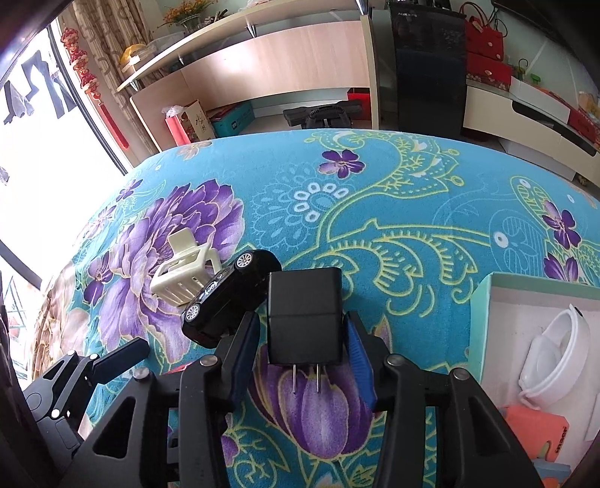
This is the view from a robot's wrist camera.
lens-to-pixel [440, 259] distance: 0.133 metres.
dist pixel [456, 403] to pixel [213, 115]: 1.607 metres.
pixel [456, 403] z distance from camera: 0.049 metres.
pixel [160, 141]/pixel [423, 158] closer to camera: Pixel [423, 158].
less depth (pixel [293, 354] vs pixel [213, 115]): Pixel [293, 354].
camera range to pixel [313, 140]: 0.233 metres.
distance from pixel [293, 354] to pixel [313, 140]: 0.220 metres.
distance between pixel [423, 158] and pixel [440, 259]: 0.111 metres.
